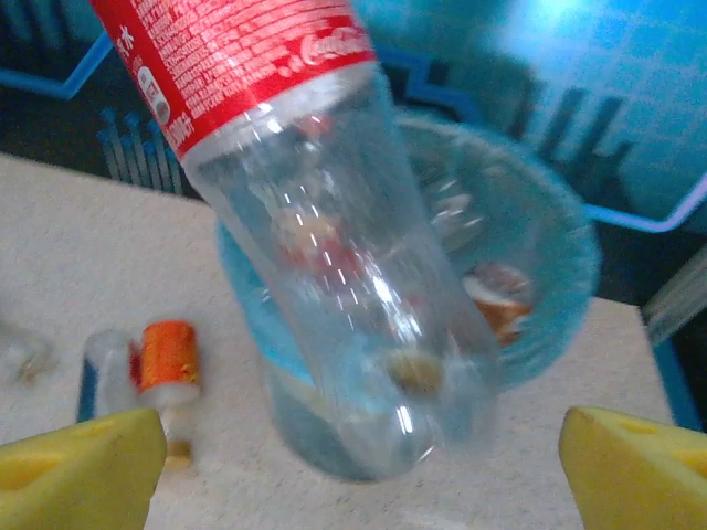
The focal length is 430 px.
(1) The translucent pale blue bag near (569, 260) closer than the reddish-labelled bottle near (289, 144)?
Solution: no
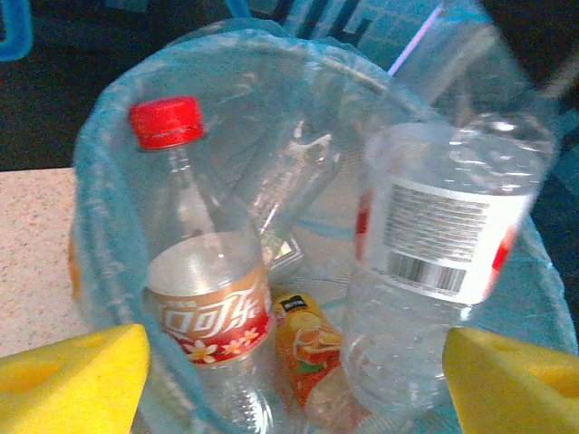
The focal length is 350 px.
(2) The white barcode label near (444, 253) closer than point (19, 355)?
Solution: no
